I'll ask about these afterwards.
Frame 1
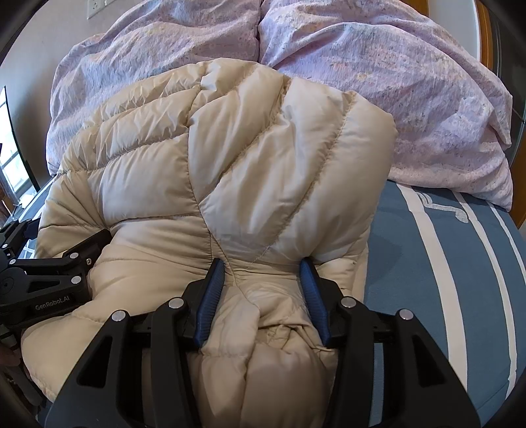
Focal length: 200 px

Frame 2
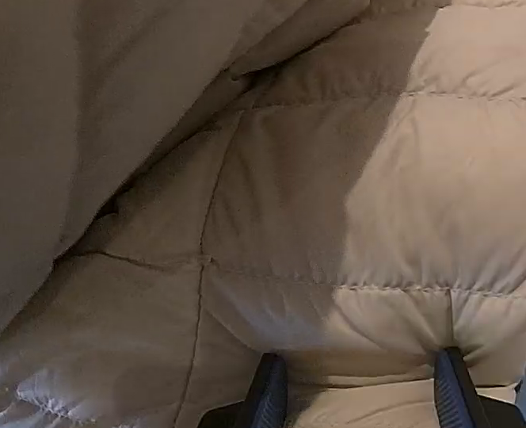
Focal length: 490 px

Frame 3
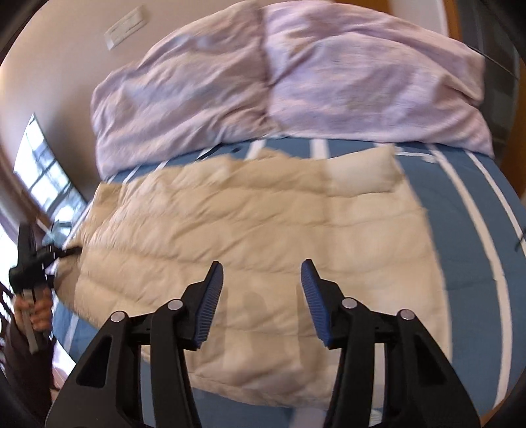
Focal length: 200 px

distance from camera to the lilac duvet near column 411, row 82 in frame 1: 158 mm
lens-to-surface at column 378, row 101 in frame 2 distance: 106 mm
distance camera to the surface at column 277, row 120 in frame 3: 402 mm
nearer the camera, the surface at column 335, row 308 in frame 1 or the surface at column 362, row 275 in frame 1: the surface at column 335, row 308 in frame 1
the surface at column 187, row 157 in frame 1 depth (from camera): 103 mm
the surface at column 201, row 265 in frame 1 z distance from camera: 116 mm
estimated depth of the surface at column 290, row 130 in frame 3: 402 mm
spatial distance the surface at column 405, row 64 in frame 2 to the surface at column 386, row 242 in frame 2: 43 mm
